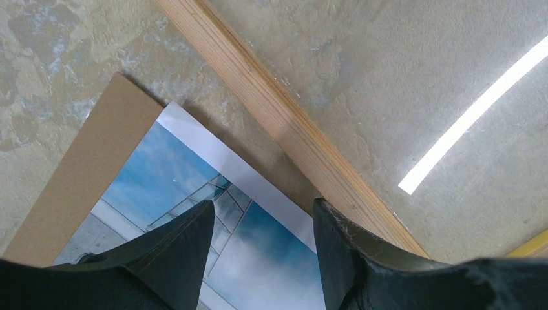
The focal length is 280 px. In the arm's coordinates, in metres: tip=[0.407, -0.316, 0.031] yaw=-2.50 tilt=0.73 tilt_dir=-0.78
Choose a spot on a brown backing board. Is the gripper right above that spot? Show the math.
Brown backing board: pixel (126, 111)
Going straight down, the gripper lands at: (266, 200)
Gap right in the picture ≈ -0.080 m
Gap up in the picture ≈ 0.050 m
Picture right, in the arm's axes = (cos(yaw), sin(yaw)) = (cos(-2.50), sin(-2.50)) = (-0.801, -0.598)
Picture up, in the arm's axes = (-sin(yaw), cos(yaw)) = (0.598, -0.801)
Move = gap right × picture right + gap up × picture up = -0.080 × (-0.801, -0.598) + 0.050 × (0.598, -0.801) = (0.094, 0.008) m
Target = tip + move = (0.407, -0.316) + (0.094, 0.008) = (0.501, -0.308) m
Length of the move = √(0.094² + 0.008²) = 0.094 m
Lined up (within 0.02 m)? 0.094 ≥ 0.02, so no
